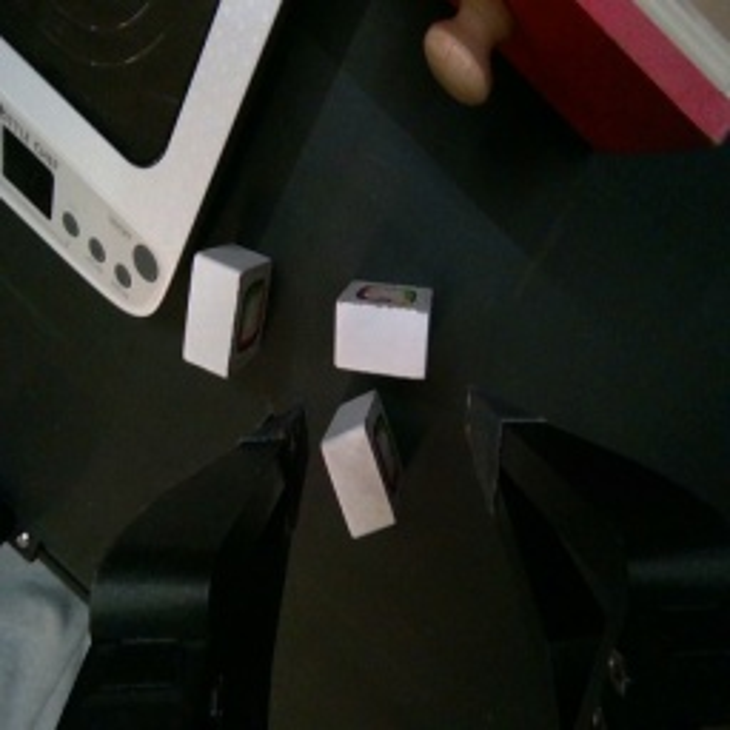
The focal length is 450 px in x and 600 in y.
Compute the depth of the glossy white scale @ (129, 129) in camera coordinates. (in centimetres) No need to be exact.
20 cm.
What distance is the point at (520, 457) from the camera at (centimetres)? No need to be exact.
11 cm.
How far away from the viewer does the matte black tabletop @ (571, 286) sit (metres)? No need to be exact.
0.20 m.
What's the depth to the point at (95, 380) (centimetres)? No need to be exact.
26 cm.
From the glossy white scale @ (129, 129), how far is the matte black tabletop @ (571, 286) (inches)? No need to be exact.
8 in.
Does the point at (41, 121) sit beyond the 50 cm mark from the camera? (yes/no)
No.
